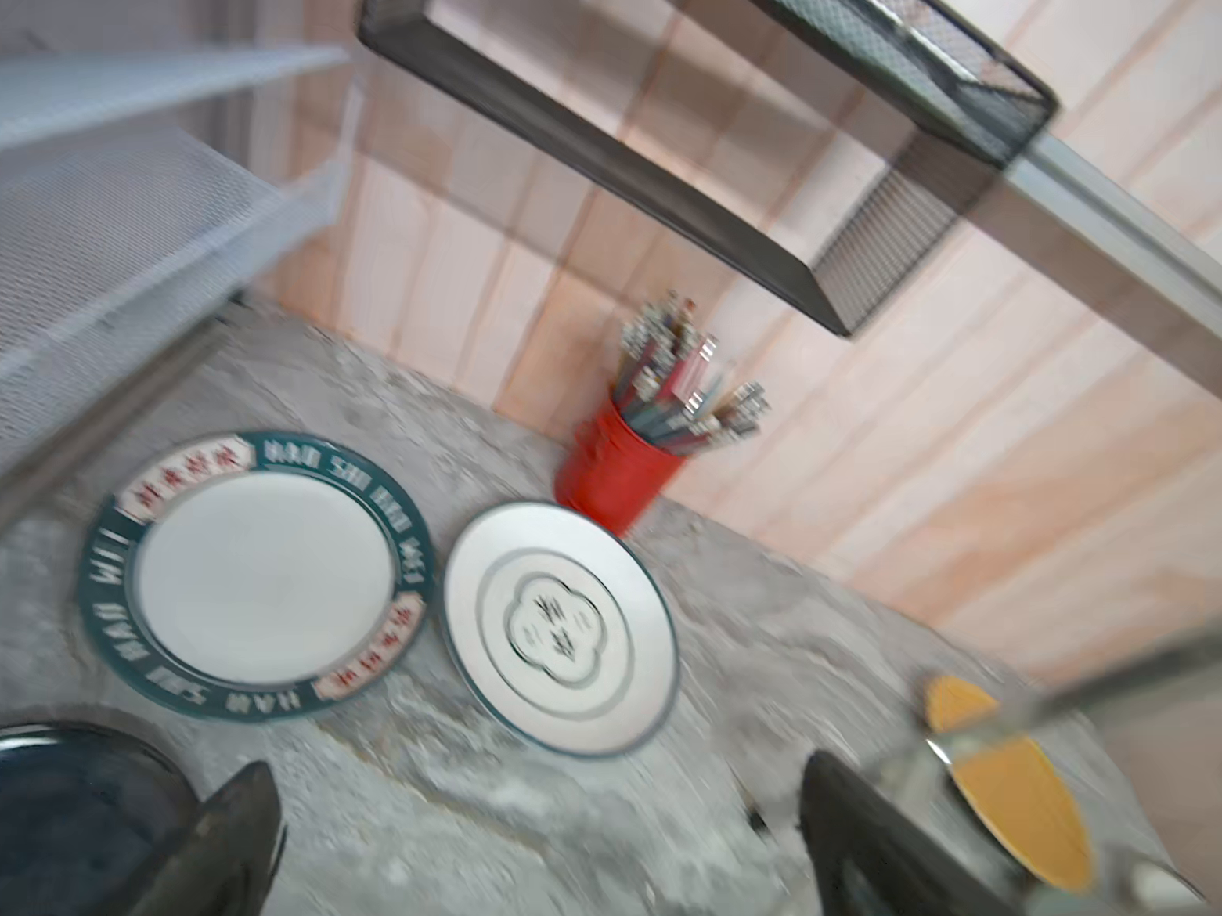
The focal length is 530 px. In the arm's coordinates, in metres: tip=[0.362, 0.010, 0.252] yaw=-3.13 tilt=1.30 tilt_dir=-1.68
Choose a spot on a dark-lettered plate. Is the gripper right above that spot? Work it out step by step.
Dark-lettered plate: pixel (257, 578)
Spot straight below the gripper: below the image
Error right in the image ≈ -0.098 m
Error up in the image ≈ 0.182 m
Image right, in the arm's axes = (cos(yaw), sin(yaw)) = (cos(-3.13), sin(-3.13)) = (-1.000, -0.012)
Image up, in the arm's axes = (-sin(yaw), cos(yaw)) = (0.012, -1.000)
Move = error right · image right + error up · image up = -0.098 · (-1.000, -0.012) + 0.182 · (0.012, -1.000) = (0.100, -0.181) m
Goal = tip + move = (0.362, 0.010) + (0.100, -0.181) = (0.462, -0.171) m
Length of the move = √(0.100² + (-0.181)²) = 0.207 m
Lined up (within 0.02 m)? 0.207 ≥ 0.02, so no
